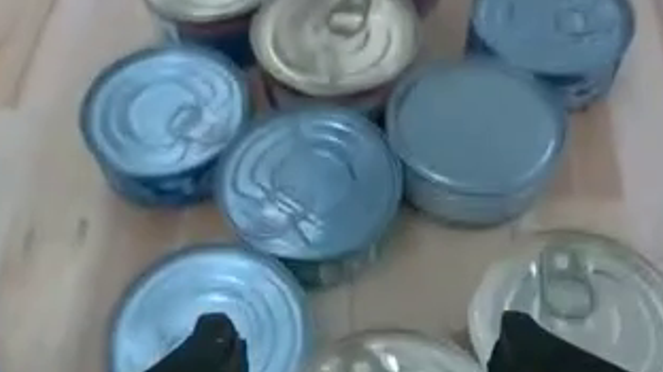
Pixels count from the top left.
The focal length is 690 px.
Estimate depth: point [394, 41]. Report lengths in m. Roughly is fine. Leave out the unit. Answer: 0.36
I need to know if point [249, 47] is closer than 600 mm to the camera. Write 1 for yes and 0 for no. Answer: 1
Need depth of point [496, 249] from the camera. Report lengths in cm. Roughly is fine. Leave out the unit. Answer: 33
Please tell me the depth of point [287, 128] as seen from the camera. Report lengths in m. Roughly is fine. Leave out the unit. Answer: 0.33
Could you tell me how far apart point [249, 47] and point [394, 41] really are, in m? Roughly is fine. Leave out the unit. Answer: 0.08
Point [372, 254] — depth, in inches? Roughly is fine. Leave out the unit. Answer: 13
